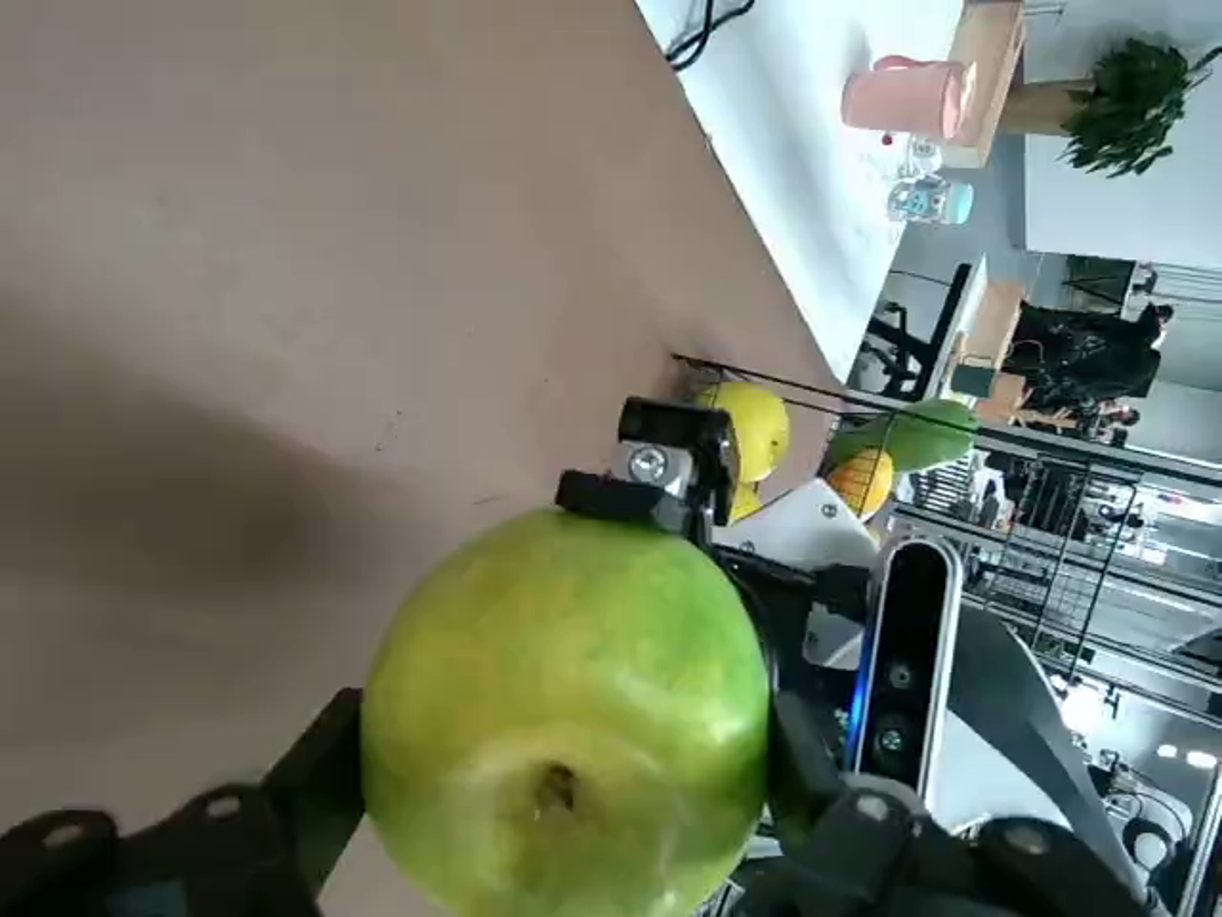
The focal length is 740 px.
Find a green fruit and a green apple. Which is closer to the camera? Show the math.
Green fruit: pixel (919, 444), depth ≈ 74.6 cm
Green apple: pixel (566, 711), depth ≈ 11.6 cm
Compare the depths: 11.6 < 74.6
Answer: green apple
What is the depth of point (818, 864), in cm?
8.4
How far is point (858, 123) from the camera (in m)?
0.996
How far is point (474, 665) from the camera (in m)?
0.121
